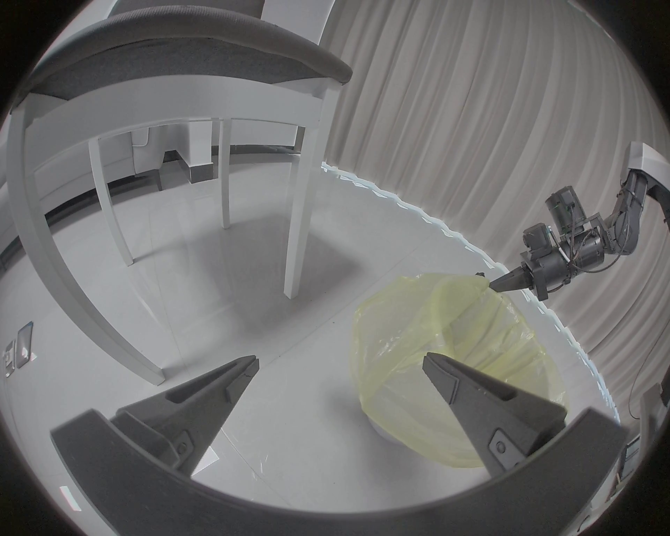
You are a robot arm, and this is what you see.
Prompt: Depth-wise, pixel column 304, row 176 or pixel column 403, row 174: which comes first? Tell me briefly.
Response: Going with pixel column 304, row 176.

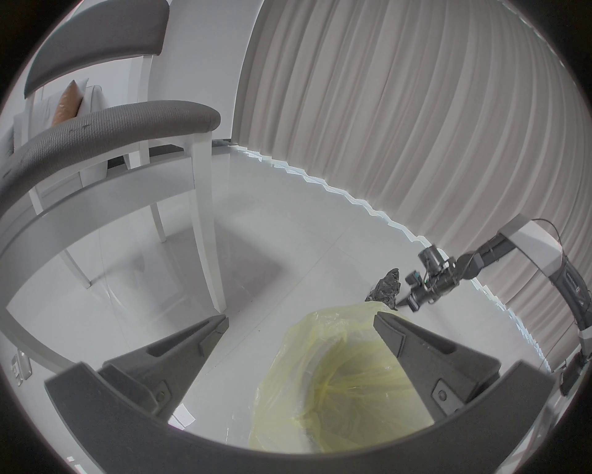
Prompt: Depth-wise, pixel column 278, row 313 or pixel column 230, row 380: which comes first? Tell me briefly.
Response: Going with pixel column 230, row 380.

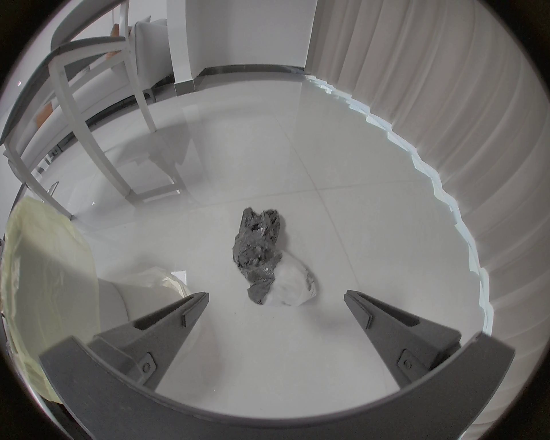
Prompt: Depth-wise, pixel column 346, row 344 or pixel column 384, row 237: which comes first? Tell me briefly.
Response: Going with pixel column 346, row 344.

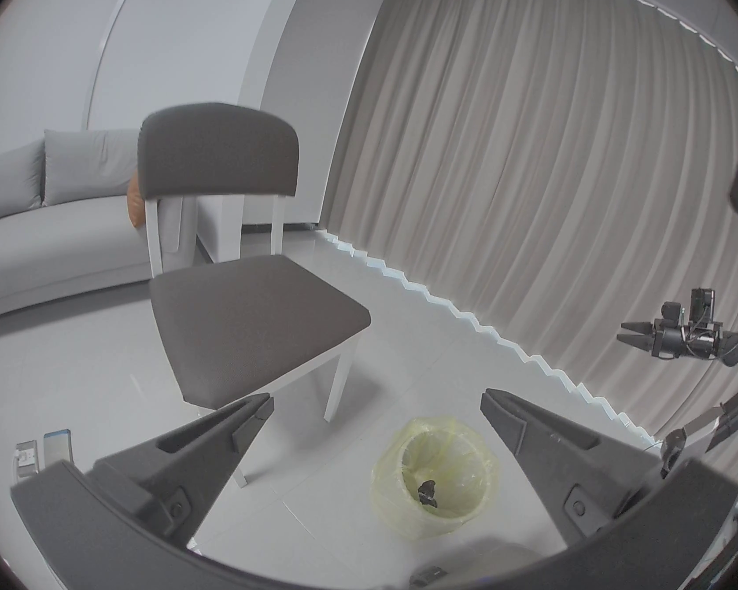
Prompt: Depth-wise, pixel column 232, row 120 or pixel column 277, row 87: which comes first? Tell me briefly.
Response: Going with pixel column 232, row 120.

